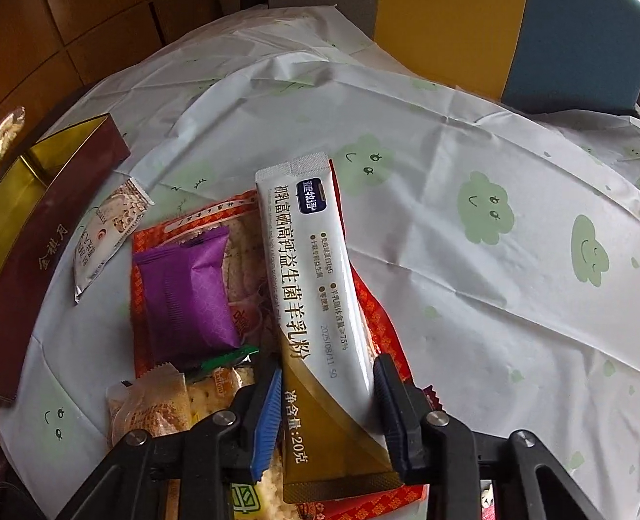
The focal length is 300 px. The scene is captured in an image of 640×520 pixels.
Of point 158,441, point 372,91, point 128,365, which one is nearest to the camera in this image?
point 158,441

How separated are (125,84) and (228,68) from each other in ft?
0.88

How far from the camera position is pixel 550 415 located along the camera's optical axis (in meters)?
0.11

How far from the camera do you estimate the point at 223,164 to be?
21.7 centimetres

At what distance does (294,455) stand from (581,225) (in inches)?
10.21

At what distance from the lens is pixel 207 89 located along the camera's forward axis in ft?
0.90

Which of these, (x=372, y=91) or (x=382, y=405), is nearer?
(x=382, y=405)

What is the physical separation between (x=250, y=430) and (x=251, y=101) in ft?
0.93

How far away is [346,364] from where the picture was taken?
101mm

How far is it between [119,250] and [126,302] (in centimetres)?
4.6

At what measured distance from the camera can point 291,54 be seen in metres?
0.32

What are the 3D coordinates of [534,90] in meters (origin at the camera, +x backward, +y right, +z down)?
(-0.527, 0.538, -0.450)

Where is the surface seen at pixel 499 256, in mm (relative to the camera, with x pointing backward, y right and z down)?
(-165, 113, -4)

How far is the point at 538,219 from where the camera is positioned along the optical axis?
179 mm

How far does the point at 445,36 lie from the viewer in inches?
22.17

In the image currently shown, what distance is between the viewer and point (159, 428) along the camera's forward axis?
0.298 ft

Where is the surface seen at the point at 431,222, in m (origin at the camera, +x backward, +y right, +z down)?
(-0.180, 0.071, -0.024)

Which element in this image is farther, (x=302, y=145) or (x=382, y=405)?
(x=302, y=145)

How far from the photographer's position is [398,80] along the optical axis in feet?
0.90

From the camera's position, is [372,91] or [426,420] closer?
[426,420]

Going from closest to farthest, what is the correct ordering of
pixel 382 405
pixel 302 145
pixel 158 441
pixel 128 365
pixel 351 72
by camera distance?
pixel 158 441, pixel 382 405, pixel 128 365, pixel 302 145, pixel 351 72

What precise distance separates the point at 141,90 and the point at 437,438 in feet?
1.75

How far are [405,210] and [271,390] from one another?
0.461 feet
